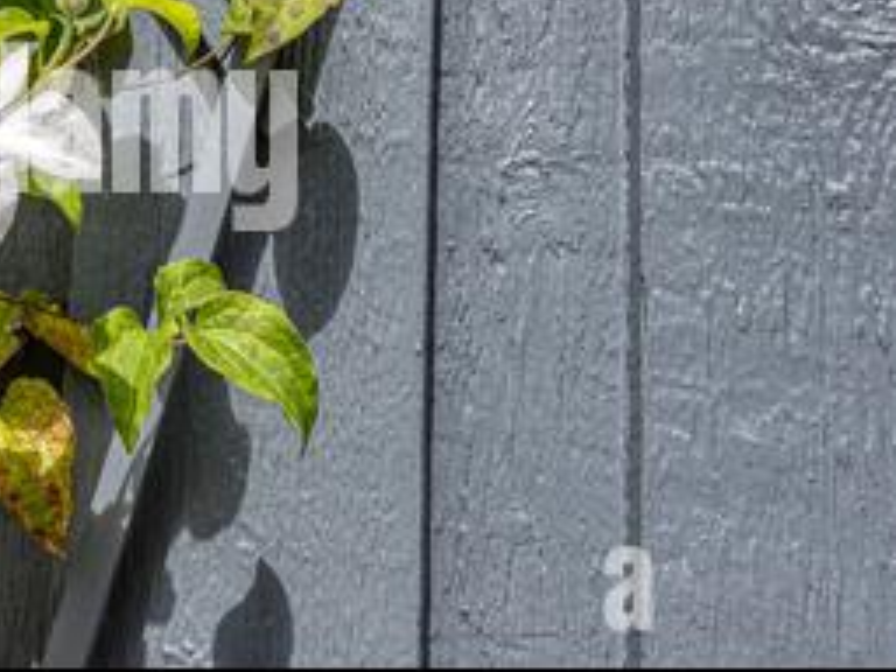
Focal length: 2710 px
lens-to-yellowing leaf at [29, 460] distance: 1085 millimetres
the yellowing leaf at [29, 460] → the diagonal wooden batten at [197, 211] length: 124 millimetres
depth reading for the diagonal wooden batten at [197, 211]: 1115 millimetres
